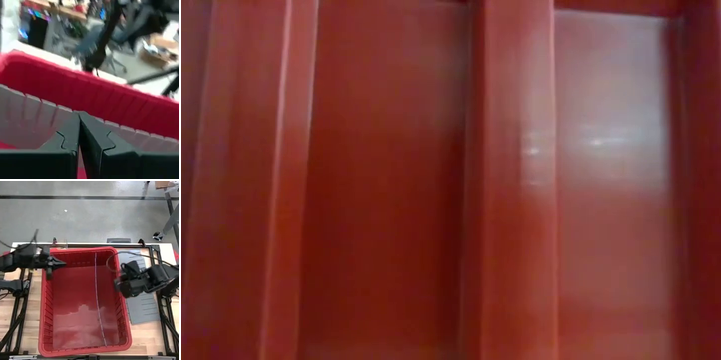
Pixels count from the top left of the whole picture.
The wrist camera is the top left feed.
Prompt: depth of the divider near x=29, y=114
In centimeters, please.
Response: Roughly 32.1cm from the viewpoint.

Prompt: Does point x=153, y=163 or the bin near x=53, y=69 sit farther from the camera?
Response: The bin near x=53, y=69 sits farther back.

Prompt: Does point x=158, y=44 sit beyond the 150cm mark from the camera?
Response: yes

